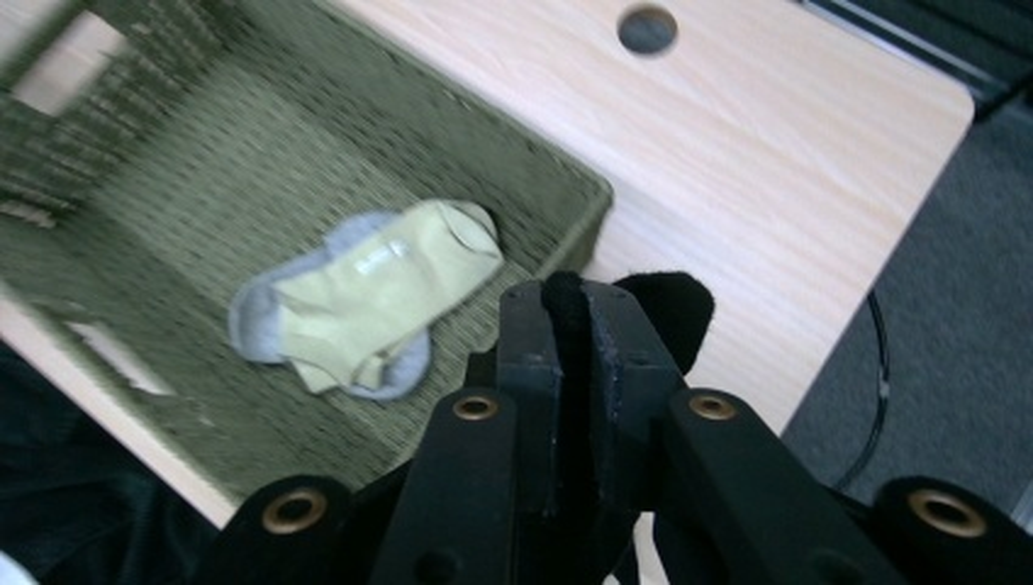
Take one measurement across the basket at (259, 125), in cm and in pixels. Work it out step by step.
Actual size ≈ 26.3 cm
Edge pixels: (102, 388), (408, 53)
Size in pixels = √((408 − 102)² + (388 − 53)²) = 454 px
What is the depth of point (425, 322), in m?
0.387
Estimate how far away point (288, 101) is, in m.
0.449
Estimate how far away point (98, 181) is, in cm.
44.5
